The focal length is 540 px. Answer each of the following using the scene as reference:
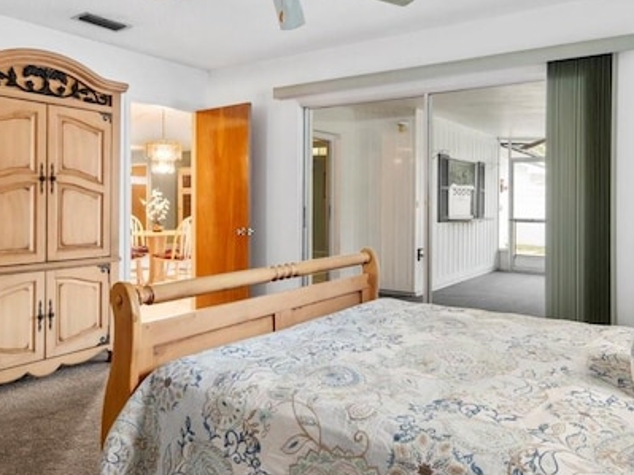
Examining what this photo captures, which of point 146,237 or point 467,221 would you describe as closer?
point 467,221

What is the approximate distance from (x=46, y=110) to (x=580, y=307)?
350 cm

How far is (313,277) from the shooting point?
182 inches

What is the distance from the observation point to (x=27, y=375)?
3511 mm

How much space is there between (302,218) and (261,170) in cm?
63

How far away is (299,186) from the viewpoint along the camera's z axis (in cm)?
464

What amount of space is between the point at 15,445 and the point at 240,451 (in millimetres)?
1663

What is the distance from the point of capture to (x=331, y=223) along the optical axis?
4789 mm

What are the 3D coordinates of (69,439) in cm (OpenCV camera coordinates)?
(-116, 95, 267)

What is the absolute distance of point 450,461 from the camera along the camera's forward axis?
3.89 feet

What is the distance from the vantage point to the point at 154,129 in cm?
831

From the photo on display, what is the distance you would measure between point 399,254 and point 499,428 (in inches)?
129

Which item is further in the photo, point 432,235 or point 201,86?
point 201,86

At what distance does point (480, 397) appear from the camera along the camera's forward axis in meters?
1.46

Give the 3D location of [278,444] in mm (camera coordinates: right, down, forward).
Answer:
(-94, 518, 1411)

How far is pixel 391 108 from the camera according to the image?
4.41 m

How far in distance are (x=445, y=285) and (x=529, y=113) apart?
1511 millimetres

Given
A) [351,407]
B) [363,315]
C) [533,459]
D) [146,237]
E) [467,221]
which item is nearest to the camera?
[533,459]

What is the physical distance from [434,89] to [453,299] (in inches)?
66.6

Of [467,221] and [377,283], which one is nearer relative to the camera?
[377,283]

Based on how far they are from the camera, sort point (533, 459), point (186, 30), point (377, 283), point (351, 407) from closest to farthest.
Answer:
point (533, 459)
point (351, 407)
point (377, 283)
point (186, 30)

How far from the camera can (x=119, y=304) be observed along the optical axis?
168cm

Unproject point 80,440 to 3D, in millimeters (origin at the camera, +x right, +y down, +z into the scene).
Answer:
(-1107, 948, 2651)
